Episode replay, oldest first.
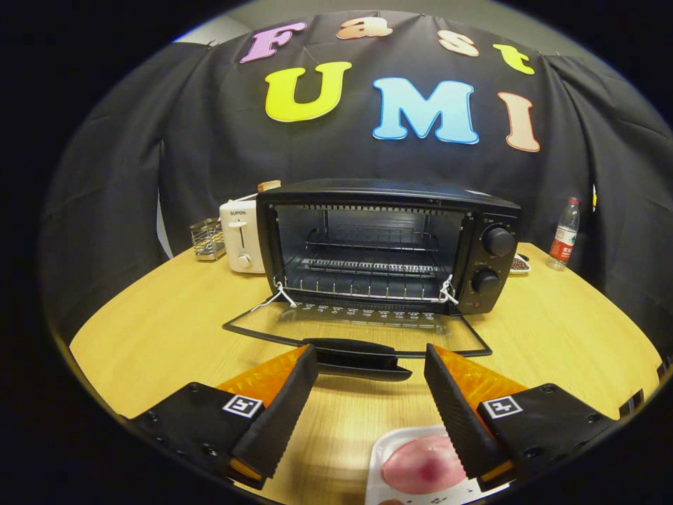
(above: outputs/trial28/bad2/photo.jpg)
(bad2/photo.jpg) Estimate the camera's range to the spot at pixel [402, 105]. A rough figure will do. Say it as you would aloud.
fifty-seven centimetres
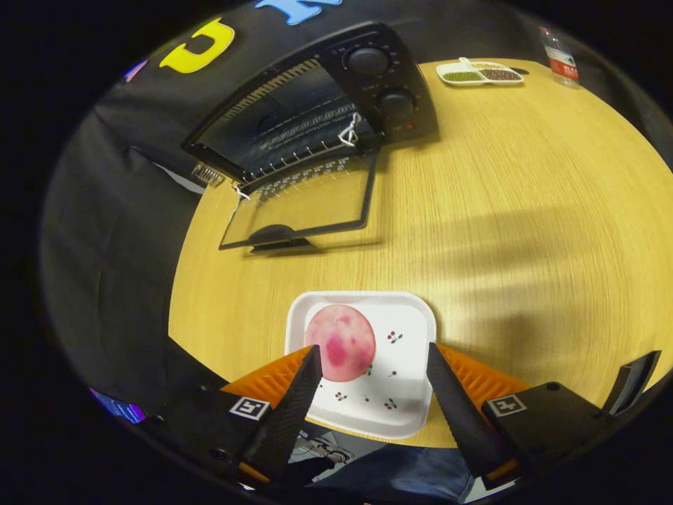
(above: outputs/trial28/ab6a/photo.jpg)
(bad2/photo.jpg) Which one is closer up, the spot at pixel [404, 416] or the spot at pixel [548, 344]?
the spot at pixel [404, 416]
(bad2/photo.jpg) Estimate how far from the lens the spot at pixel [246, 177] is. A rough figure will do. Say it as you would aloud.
seventy-three centimetres
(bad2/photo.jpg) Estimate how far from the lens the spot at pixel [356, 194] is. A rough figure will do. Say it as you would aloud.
twenty-three centimetres
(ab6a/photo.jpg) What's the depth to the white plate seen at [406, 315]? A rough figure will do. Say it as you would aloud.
eighteen centimetres
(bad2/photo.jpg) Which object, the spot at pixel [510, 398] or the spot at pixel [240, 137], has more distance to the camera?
the spot at pixel [240, 137]
